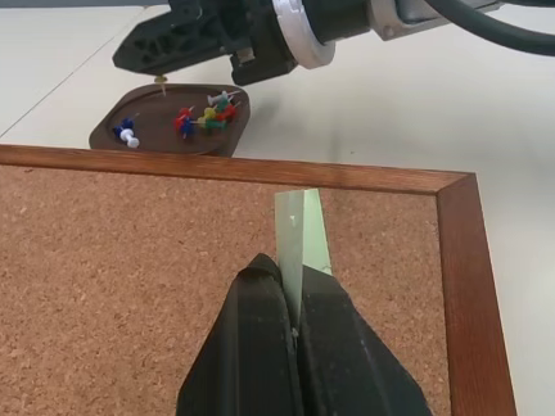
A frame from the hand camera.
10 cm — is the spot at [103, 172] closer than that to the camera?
No.
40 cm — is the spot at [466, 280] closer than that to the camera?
Yes.
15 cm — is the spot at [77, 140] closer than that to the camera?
No.
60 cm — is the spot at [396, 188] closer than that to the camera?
Yes.
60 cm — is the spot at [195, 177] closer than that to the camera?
Yes.
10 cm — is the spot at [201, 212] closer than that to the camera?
No.
